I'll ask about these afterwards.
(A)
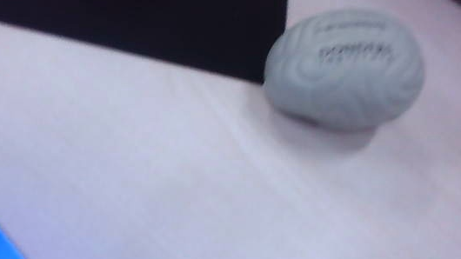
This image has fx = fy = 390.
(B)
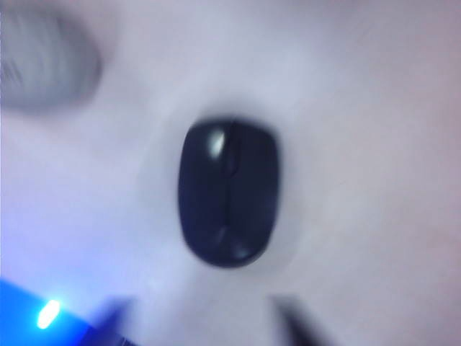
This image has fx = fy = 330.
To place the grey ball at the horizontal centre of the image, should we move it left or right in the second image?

right

